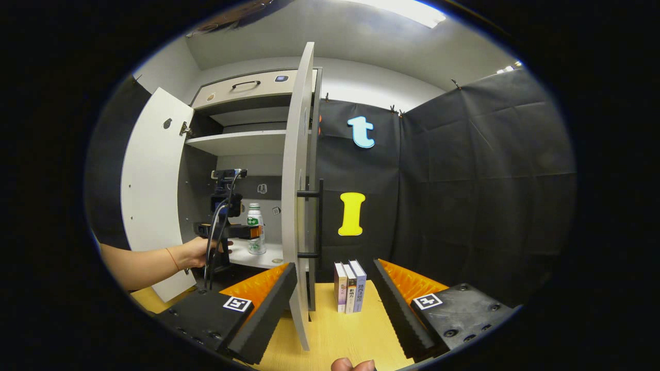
Input: Is the bottle at (257, 245) located more distant from the camera compared to the cabinet at (242, 149)? Return JSON.
Output: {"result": false}
Input: Checking: how far is the point at (369, 205) from my camera right now in cm? Return JSON.
Output: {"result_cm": 108.1}
Input: From the camera's point of view, which is nearer: the point at (206, 219) or the point at (334, 207)? Return JSON.
Output: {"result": "point at (206, 219)"}
Input: Tell me how far into the scene the point at (314, 135) sits, measured from the camera. Use cm. Return JSON.
Output: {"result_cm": 41.9}
